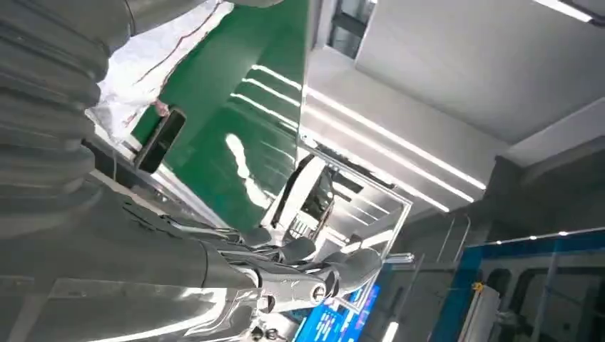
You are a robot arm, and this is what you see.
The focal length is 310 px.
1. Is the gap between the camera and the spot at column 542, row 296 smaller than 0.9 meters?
Nope
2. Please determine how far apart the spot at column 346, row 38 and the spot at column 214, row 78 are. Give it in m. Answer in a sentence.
I get 3.59 meters.
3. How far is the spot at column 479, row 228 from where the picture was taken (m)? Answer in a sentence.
It's 3.85 meters away.
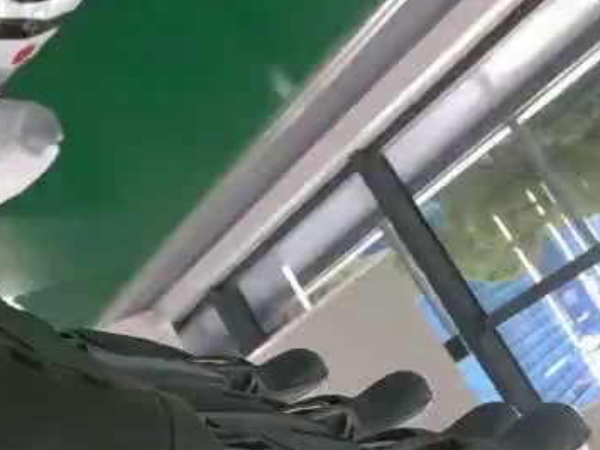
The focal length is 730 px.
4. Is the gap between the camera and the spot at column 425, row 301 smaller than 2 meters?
Nope
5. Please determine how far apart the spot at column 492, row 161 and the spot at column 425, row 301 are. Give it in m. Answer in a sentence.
I get 0.72 meters.
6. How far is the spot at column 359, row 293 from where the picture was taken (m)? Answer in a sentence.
It's 3.36 meters away.
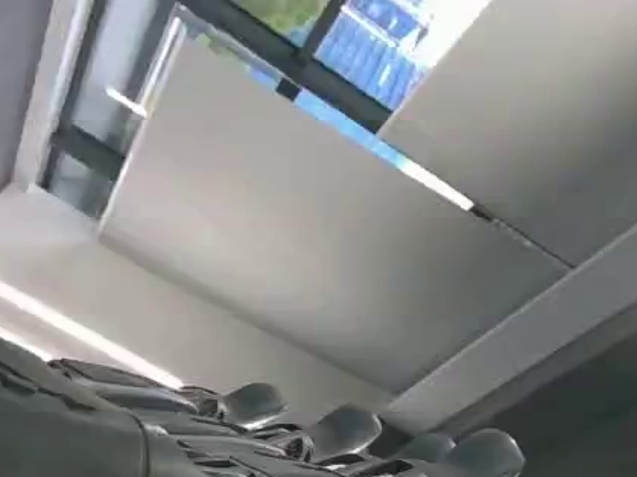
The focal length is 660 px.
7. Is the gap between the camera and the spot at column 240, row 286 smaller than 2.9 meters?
Nope
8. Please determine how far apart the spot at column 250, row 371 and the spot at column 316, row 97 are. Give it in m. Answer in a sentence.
I get 1.78 meters.
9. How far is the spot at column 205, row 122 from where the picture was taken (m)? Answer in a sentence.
It's 3.37 meters away.
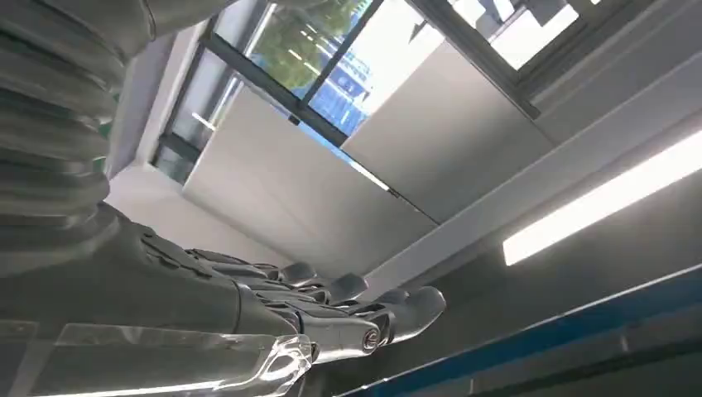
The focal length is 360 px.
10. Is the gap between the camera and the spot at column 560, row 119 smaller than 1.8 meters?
Nope
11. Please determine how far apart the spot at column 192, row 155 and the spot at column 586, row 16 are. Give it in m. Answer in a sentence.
I get 3.63 meters.
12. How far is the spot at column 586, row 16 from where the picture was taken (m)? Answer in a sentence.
It's 2.36 meters away.
